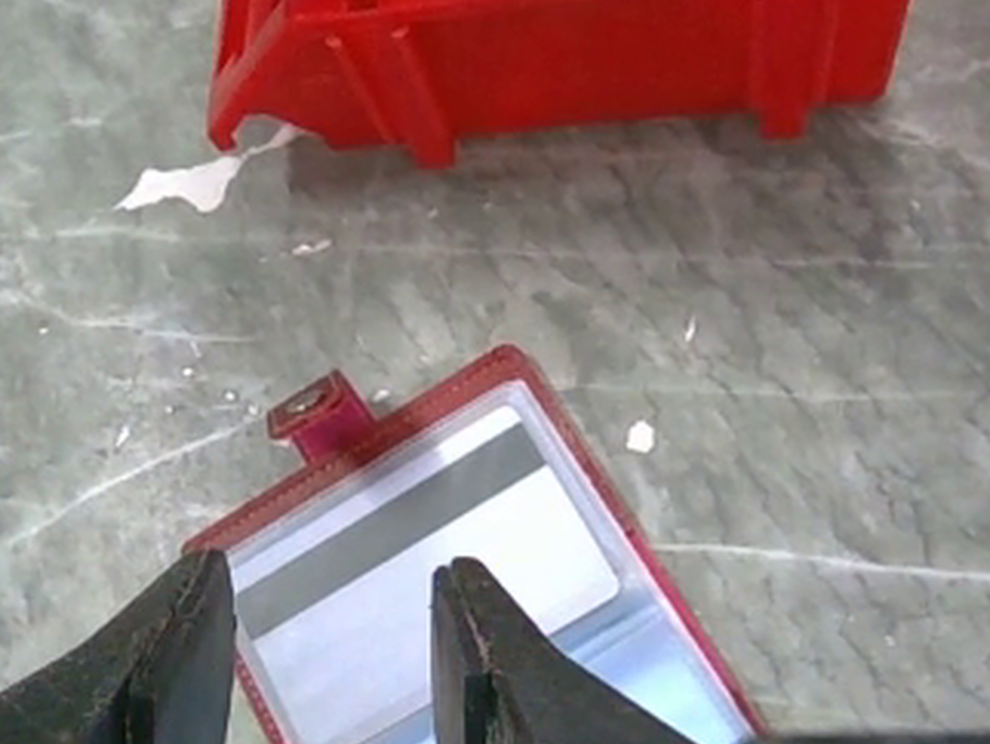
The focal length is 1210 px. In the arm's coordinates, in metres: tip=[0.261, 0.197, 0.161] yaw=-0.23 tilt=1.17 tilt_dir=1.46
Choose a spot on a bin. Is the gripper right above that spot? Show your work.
Bin: at (779, 23)
Going straight down, the gripper lands at: (535, 664)
Gap right in the image ≈ 0.065 m
Gap up in the image ≈ 0.130 m
Image right, in the arm's axes = (cos(yaw), sin(yaw)) = (cos(-0.23), sin(-0.23)) = (0.974, -0.228)
Image up, in the arm's axes = (-sin(yaw), cos(yaw)) = (0.228, 0.974)
Move = gap right × image right + gap up × image up = 0.065 × (0.974, -0.228) + 0.130 × (0.228, 0.974) = (0.093, 0.112) m
Goal = tip + move = (0.261, 0.197) + (0.093, 0.112) = (0.354, 0.309) m
Distance to move = √(0.093² + 0.112²) = 0.146 m
Lined up (within 0.02 m)? 0.146 ≥ 0.02, so no
